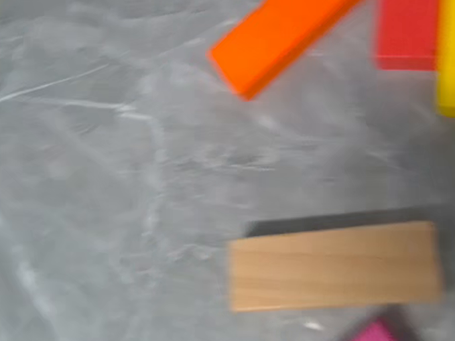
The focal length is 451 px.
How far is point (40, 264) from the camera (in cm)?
24.4
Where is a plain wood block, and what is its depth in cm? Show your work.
Position in the image: (334, 264)
Edges: (230, 272), (437, 261)
Size in the image = sqrt((437 - 230)^2 + (272 - 261)^2) = 207 px
Physical size ≈ 8.8 cm
Distance = focal length * physical size / size in the image = 451 * 8.8 / 207 = 19.2 cm
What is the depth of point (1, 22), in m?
0.290
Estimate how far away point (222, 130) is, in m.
0.231
